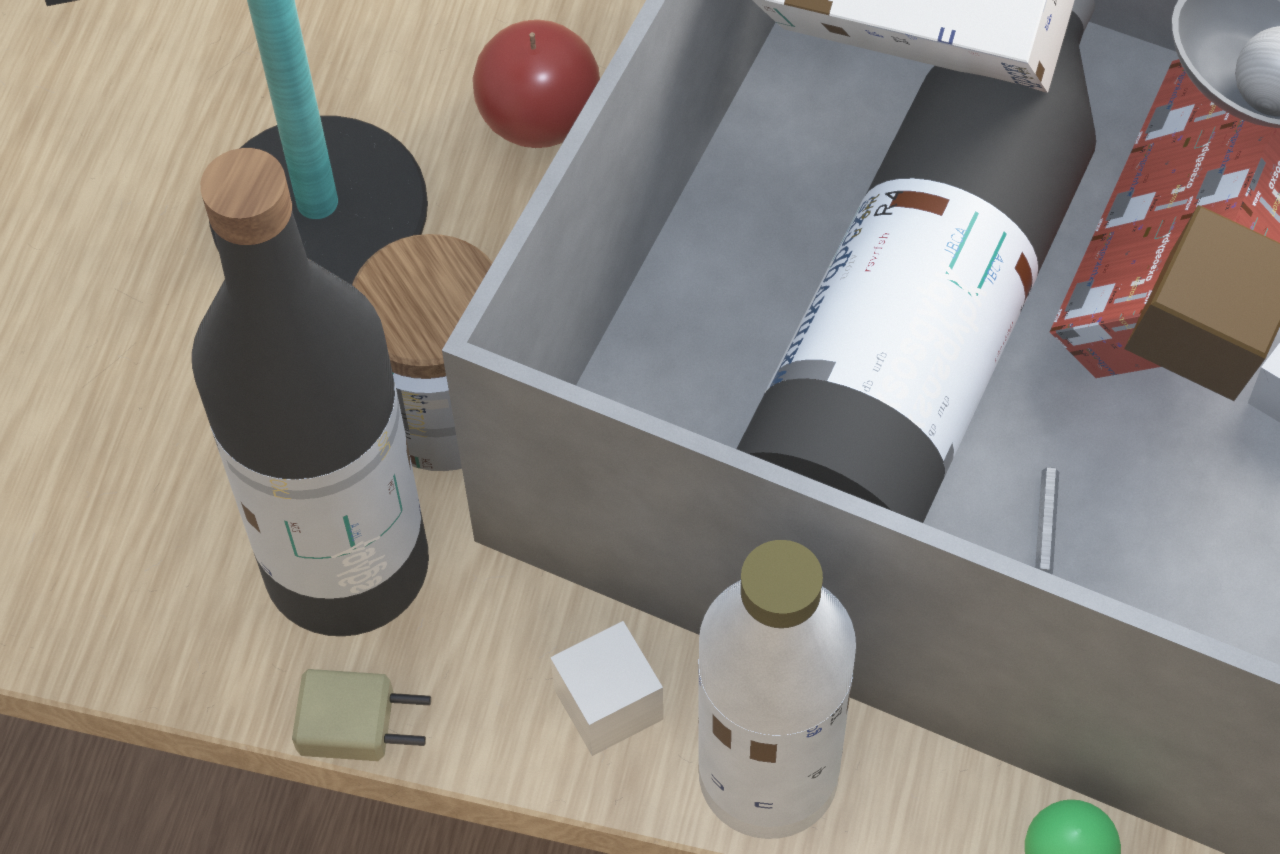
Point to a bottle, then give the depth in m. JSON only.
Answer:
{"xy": [305, 414], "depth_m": 0.972}

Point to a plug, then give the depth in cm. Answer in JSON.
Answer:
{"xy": [348, 715], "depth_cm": 110.0}

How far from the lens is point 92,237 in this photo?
4.089 feet

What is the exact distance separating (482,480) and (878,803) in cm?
22.0

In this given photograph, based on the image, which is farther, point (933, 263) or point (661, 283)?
point (661, 283)

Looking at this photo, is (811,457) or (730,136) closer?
(811,457)

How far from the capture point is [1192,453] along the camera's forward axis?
1.173 m

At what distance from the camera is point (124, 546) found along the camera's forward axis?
3.817 ft

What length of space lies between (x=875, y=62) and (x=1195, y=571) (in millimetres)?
315

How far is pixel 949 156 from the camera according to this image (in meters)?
1.151

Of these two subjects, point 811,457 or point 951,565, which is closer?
point 951,565

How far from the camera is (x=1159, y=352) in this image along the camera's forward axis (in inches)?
42.62

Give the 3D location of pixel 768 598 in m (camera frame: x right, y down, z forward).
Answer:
(0.047, 0.063, 0.929)

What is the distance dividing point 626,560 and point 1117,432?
0.246 metres

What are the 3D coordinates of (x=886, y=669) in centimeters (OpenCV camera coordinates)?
(10.5, 10.3, 107.8)

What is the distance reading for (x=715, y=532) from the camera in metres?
1.041

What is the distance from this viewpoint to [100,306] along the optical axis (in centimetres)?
122.7

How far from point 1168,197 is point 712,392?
230 millimetres

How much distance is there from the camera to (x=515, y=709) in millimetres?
1120
